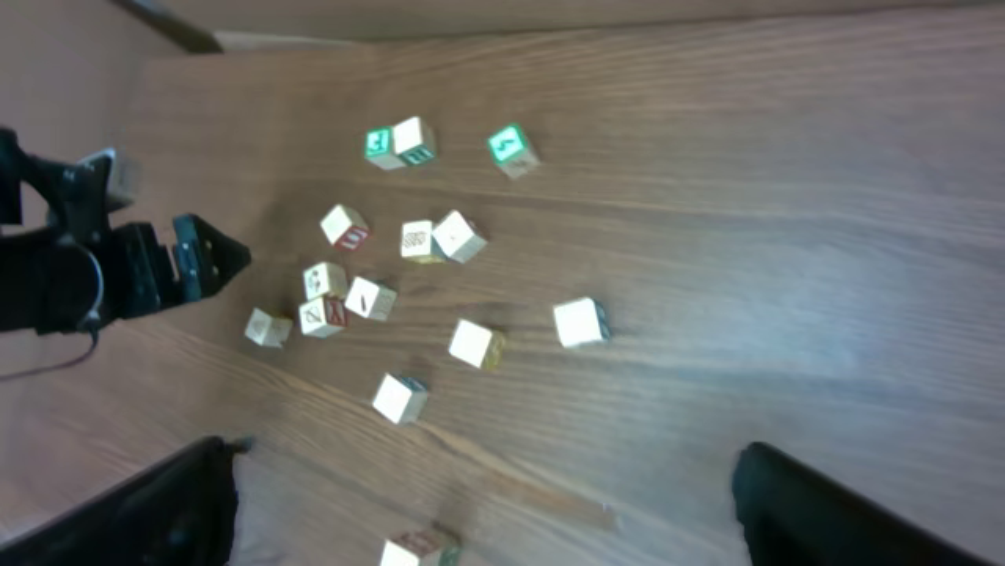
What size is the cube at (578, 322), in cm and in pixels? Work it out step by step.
Actual span ~ 3.6 cm
Edges: (556, 328), (605, 316)
Apparent span = sqrt((605 - 556)**2 + (328 - 316)**2) = 50 px
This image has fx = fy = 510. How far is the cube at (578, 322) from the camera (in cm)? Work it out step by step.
Distance = focal length * actual span / apparent span = 510 * 3.6 / 50 = 36.7 cm
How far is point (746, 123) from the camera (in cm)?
37.5
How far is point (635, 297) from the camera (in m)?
0.385
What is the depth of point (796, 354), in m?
0.330
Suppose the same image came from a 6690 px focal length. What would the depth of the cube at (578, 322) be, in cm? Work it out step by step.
Distance = focal length * actual span / apparent span = 6690 * 3.6 / 50 = 481.7 cm
